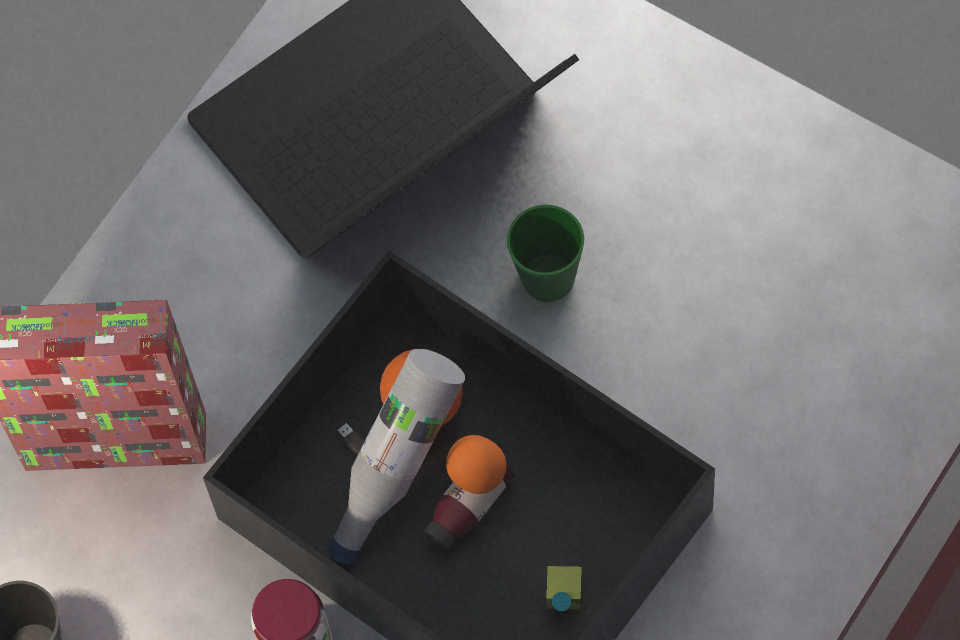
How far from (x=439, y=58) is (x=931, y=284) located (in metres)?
0.576

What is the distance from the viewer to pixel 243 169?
341.7cm

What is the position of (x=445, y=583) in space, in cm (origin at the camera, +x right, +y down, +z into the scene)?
(-3.4, 26.3, 323.5)

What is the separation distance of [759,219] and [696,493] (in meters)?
0.373

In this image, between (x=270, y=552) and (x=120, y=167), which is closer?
(x=270, y=552)

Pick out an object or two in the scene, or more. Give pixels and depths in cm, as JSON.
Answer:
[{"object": "block", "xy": [565, 584], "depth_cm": 319.3}, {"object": "USB stick", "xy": [351, 438], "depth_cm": 329.0}]

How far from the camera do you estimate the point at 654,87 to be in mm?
3444

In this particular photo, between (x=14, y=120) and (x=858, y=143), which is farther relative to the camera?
(x=14, y=120)

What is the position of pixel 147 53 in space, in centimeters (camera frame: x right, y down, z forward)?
(-45.9, -36.8, 447.5)

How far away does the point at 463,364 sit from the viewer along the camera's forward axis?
332.7 cm

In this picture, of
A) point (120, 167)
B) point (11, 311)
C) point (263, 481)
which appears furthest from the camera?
point (120, 167)

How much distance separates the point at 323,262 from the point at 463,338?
7.20 inches

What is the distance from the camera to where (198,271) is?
338.6 centimetres

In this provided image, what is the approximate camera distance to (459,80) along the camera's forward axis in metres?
3.445

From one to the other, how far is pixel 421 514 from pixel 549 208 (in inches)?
13.25

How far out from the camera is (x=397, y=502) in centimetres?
327.1

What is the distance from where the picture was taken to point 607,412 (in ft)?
10.493

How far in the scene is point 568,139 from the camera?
342.5 cm
